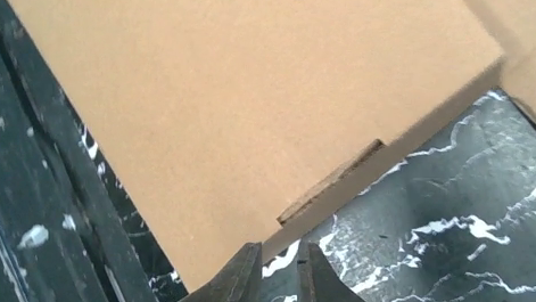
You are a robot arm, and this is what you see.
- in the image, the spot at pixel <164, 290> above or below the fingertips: below
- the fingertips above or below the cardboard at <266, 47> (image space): below
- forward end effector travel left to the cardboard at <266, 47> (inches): 4.6
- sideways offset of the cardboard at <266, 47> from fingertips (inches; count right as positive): -0.3
